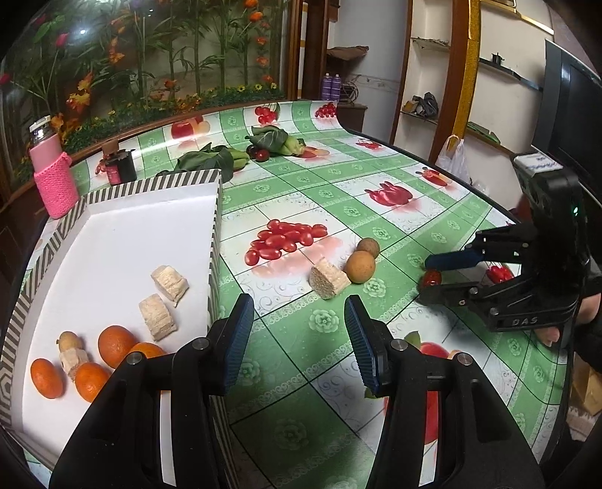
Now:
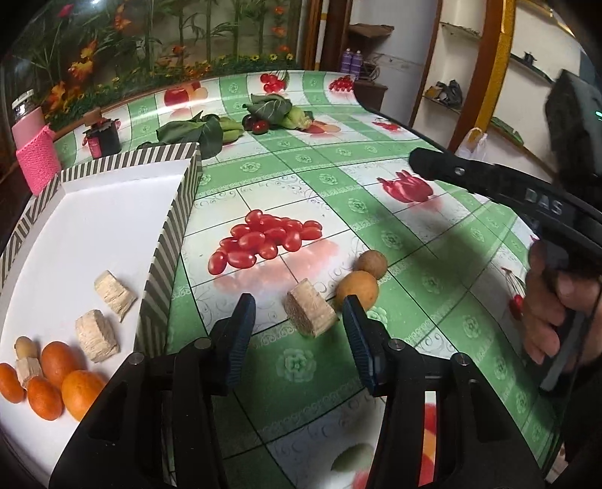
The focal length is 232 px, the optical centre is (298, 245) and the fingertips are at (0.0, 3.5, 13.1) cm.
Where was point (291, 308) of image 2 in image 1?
[315, 280]
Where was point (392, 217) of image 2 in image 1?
[380, 218]
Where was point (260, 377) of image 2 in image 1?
[297, 333]
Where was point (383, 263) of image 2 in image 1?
[376, 246]
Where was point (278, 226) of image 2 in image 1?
[293, 230]
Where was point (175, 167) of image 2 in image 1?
[201, 190]
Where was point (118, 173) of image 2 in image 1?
[147, 195]
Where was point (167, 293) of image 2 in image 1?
[216, 281]
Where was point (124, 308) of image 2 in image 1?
[180, 294]
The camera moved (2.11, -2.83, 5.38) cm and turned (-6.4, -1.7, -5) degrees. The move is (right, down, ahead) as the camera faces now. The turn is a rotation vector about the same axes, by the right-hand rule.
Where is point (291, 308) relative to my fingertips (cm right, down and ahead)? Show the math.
In image 1: (315, 280)
Lens distortion: small
With the camera's turn undone = (315, 280) rotated by (6.4, 1.7, 5) degrees = (320, 256)
Parallax in y = 256 − 308 = -52 px
Pixels from centre = 256 − 245 = 11 px
Depth = (focal length × move down − pixels from centre × move ahead) / parallax = (232 × (-2.83) − 11 × 5.38) / (-52) = (-656.56 − 59.18) / (-52) = -715.74 / (-52) = 13.8 cm
Right of the camera = (x − centre x) × depth / focal length = (291 − 298) × 13.8 / 232 = -0.4 cm
Down from the camera = (y − centre y) × depth / focal length = (308 − 245) × 13.8 / 232 = 3.7 cm
From the fingertips = (right, down, depth) − fingertips = (-0.4, 3.7, 13.8) − (0.0, 3.5, 13.1) = (-0.4, 0.2, 0.7) cm
If I closed now, would that point be between the fingertips? maybe
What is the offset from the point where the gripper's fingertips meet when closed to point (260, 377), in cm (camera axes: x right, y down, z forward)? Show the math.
In image 1: (297, 333)
Lens distortion: too large to triangulate
Depth ≈ 11.1 cm
Right of the camera ≈ -2.1 cm
Down from the camera ≈ 7.2 cm
From the fingertips = (right, down, depth) − fingertips = (-2.1, 7.2, 11.1) − (0.0, 3.5, 13.1) = (-2.1, 3.7, -2.0) cm
If I closed now, would that point be between the fingertips? no
